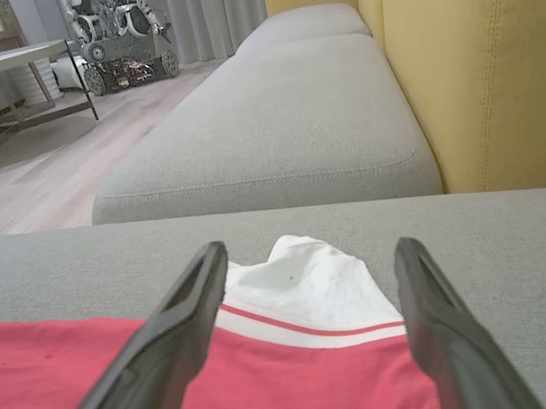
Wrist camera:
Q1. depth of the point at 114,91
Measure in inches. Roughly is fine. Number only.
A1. 129

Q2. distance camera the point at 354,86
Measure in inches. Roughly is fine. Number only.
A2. 34

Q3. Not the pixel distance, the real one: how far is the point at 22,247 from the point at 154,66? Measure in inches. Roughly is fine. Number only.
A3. 123

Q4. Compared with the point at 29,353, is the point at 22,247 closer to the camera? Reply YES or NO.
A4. NO

